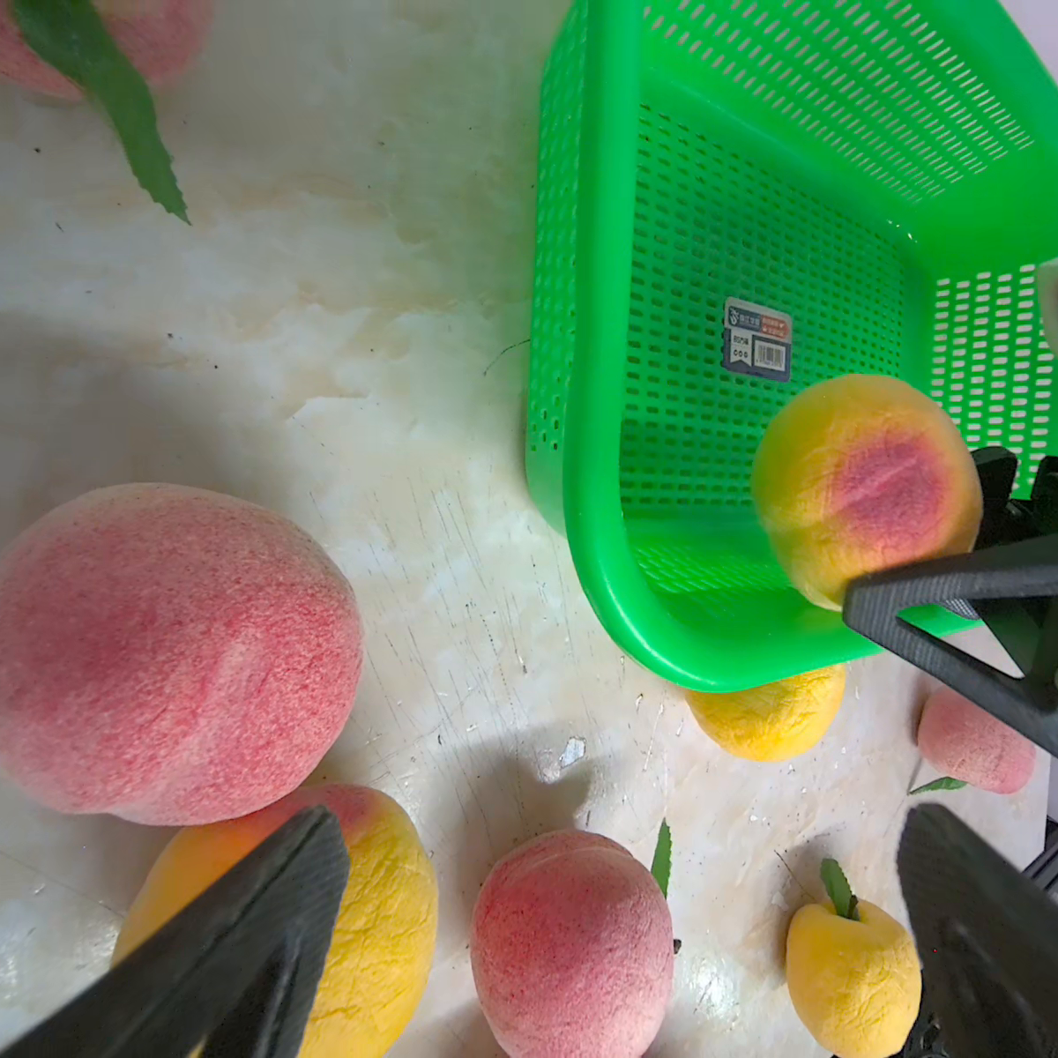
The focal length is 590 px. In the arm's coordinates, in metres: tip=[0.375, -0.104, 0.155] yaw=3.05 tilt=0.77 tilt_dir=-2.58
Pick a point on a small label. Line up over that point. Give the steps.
Small label: pixel (757, 328)
Where the gripper would land: (368, 655)
Gap right in the image ≈ 0.194 m
Gap up in the image ≈ 0.132 m
Image right, in the arm's axes = (cos(yaw), sin(yaw)) = (cos(3.05), sin(3.05)) = (-0.996, 0.091)
Image up, in the arm's axes = (-sin(yaw), cos(yaw)) = (-0.091, -0.996)
Move = gap right × image right + gap up × image up = 0.194 × (-0.996, 0.091) + 0.132 × (-0.091, -0.996) = (-0.205, -0.114) m
Target = tip + move = (0.375, -0.104) + (-0.205, -0.114) = (0.170, -0.218) m
Length of the move = √((-0.205)² + (-0.114)²) = 0.235 m
Lined up before moving (within 0.02 m)? 0.235 ≥ 0.02, so no
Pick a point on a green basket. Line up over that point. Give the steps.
Green basket: pixel (833, 163)
Where the gripper would land: (368, 655)
Gap right in the image ≈ 0.245 m
Gap up in the image ≈ 0.222 m
Image right, in the arm's axes = (cos(yaw), sin(yaw)) = (cos(3.05), sin(3.05)) = (-0.996, 0.091)
Image up, in the arm's axes = (-sin(yaw), cos(yaw)) = (-0.091, -0.996)
Move = gap right × image right + gap up × image up = 0.245 × (-0.996, 0.091) + 0.222 × (-0.091, -0.996) = (-0.264, -0.199) m
Target = tip + move = (0.375, -0.104) + (-0.264, -0.199) = (0.111, -0.303) m
Length of the move = √((-0.264)² + (-0.199)²) = 0.331 m
Lined up before moving (within 0.02 m)? 0.331 ≥ 0.02, so no
